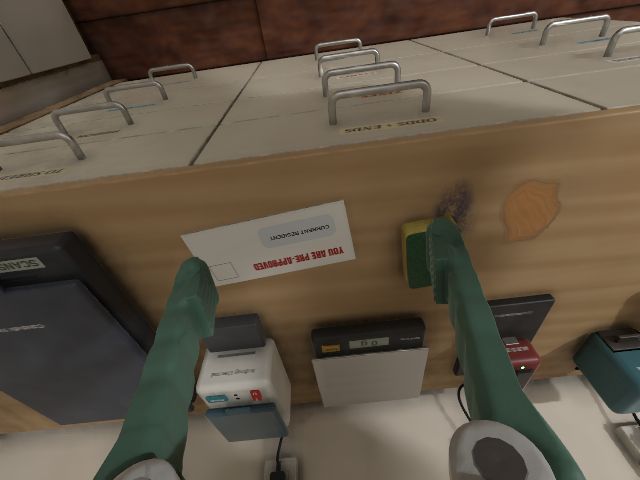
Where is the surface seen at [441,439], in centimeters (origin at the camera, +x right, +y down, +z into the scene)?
(25.5, 41.9, 62.3)

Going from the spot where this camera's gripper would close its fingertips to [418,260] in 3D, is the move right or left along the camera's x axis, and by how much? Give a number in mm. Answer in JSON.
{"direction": "right", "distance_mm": 127}

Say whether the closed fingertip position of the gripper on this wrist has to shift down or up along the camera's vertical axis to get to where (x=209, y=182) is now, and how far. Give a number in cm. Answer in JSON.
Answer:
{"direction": "up", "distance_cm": 7.7}

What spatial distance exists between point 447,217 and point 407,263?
2.98 inches

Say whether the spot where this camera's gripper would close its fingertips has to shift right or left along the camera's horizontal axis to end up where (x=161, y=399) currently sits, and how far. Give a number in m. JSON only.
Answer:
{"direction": "left", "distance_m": 0.047}

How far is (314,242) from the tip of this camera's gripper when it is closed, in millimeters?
215

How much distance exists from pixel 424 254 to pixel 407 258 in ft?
0.070

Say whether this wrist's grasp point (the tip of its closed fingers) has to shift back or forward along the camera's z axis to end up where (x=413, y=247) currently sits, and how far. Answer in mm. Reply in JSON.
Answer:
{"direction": "forward", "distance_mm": 188}

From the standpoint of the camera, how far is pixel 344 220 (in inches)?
14.62

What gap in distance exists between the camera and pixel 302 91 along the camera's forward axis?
0.551 metres

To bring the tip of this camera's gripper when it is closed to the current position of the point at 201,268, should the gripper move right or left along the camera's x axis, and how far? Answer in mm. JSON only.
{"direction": "left", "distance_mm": 64}

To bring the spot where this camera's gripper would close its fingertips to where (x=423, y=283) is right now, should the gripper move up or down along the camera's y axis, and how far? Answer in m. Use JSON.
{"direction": "down", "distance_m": 0.047}

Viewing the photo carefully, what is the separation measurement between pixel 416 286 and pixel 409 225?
0.304 feet

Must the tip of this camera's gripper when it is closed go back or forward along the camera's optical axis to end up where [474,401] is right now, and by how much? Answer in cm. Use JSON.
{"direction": "back", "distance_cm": 9.8}

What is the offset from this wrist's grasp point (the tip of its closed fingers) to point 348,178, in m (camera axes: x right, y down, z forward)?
(0.034, -0.083, 0.161)

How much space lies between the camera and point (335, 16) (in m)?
0.925

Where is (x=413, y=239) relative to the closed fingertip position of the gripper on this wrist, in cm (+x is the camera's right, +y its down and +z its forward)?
(11.4, -1.3, 18.0)

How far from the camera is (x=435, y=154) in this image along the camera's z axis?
1.064ft

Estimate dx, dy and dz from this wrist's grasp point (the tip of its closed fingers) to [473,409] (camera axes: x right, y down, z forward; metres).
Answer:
(0.043, 0.033, -0.096)

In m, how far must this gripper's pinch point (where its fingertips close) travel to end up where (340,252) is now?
0.230
